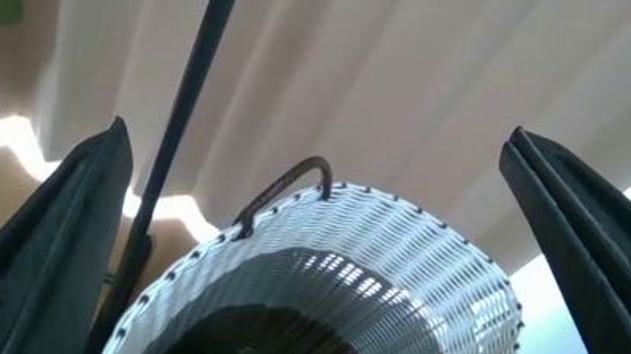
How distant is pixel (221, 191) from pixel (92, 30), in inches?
14.8 in

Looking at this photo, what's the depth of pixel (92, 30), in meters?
0.729 m

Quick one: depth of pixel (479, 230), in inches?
39.3 in

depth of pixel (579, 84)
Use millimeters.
768 mm

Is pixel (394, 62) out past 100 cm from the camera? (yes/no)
No

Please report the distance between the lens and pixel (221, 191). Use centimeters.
97.8 cm

